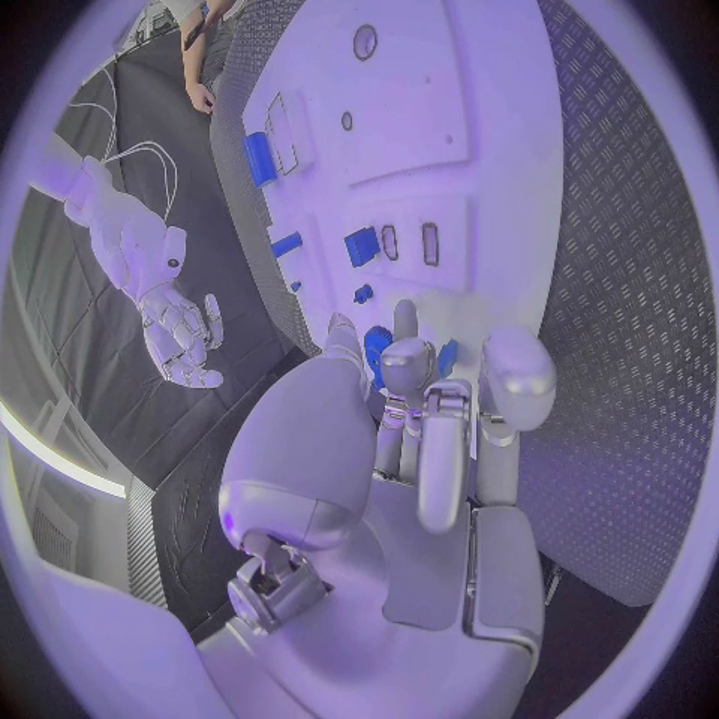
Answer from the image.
[INFO] the spot at pixel x=280, y=346 farther than the spot at pixel x=447, y=309 by: 1204 mm
[INFO] spatial distance the spot at pixel x=390, y=256 to the spot at pixel x=280, y=346: 1339 mm
[INFO] farther object (the spot at pixel x=240, y=271 | the spot at pixel x=519, y=267): the spot at pixel x=240, y=271
[INFO] the spot at pixel x=207, y=495 depth value: 806 mm
[INFO] the spot at pixel x=207, y=495 / the spot at pixel x=187, y=261 distance: 928 mm
